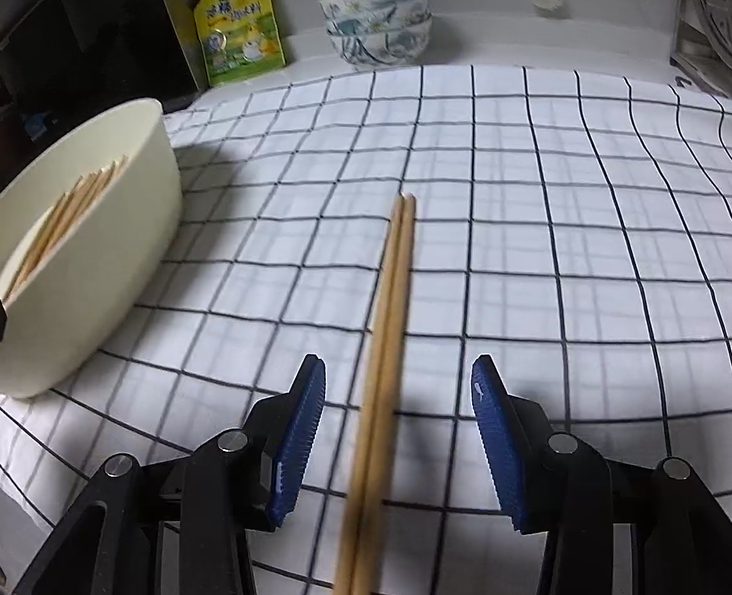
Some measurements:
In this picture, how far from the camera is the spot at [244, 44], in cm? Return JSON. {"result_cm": 44.7}
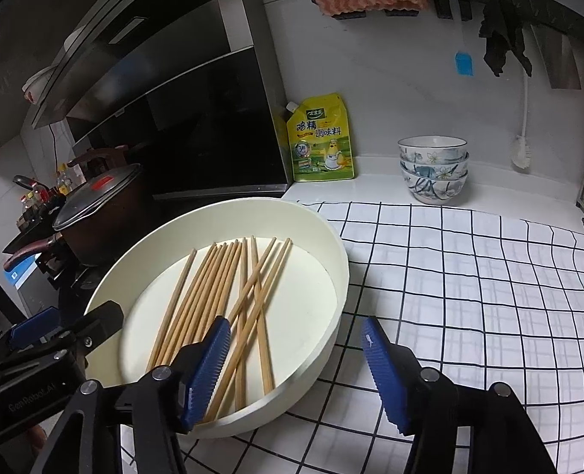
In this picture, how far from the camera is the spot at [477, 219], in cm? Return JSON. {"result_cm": 30.6}
